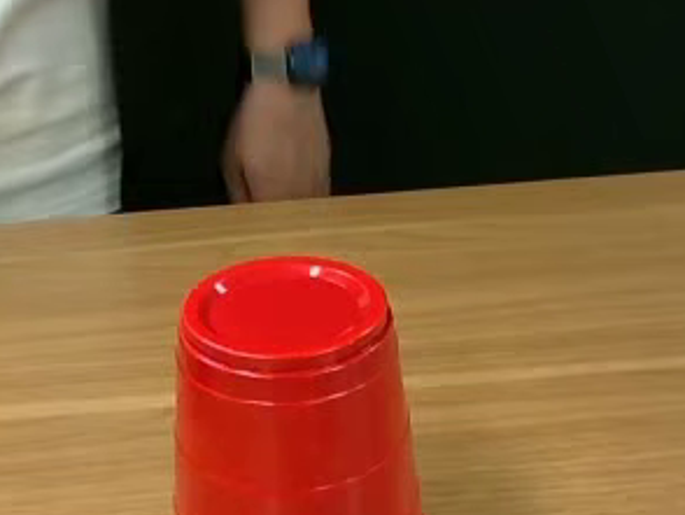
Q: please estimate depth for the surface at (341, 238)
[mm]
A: 571mm
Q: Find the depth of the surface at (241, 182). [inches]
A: 26.2in
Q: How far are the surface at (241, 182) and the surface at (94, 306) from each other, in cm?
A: 19.5cm
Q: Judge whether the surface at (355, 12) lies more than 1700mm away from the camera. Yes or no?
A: no
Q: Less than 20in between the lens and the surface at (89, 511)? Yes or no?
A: yes
